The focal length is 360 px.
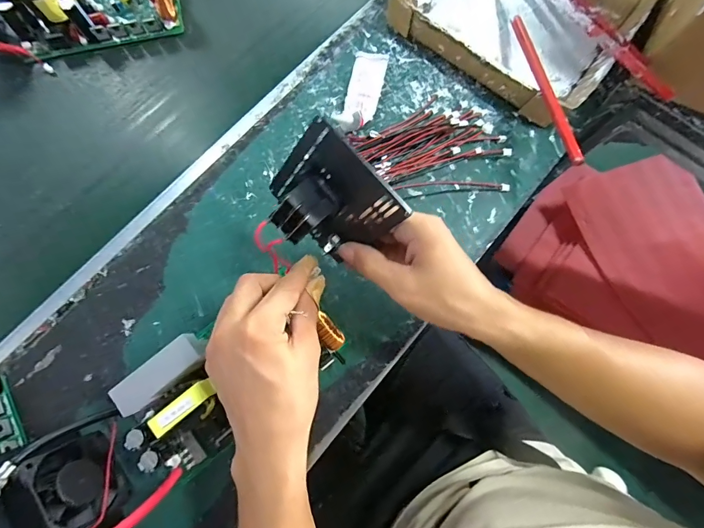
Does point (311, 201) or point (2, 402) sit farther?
point (2, 402)

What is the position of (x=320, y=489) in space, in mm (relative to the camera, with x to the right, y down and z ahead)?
(-39, 272, 448)

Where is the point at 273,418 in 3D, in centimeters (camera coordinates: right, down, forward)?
(-4.9, 9.5, 22.7)

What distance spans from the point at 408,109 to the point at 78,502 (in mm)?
441

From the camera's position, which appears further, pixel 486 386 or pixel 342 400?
pixel 486 386

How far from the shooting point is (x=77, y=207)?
0.37 m

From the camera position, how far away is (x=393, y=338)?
345mm

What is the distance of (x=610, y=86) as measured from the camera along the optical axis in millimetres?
406

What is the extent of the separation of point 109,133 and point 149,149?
0.152 ft

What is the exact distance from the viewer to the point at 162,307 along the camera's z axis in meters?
0.34

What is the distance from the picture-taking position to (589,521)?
30.4 cm

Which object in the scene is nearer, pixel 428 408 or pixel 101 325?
pixel 101 325

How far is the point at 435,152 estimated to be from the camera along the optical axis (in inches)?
15.05

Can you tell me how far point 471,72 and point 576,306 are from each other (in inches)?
22.65

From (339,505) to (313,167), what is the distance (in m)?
0.40

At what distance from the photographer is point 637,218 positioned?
806 millimetres

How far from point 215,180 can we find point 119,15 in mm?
254

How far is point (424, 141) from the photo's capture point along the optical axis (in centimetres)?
38.0

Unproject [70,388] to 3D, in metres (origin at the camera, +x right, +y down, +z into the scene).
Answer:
(-0.255, 0.112, 0.327)

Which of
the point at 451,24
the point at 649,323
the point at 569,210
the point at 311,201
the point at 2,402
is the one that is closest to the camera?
the point at 311,201

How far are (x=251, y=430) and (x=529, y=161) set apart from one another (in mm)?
365

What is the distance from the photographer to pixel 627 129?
17.97 inches

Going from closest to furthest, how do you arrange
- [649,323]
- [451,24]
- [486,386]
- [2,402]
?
[2,402]
[451,24]
[486,386]
[649,323]
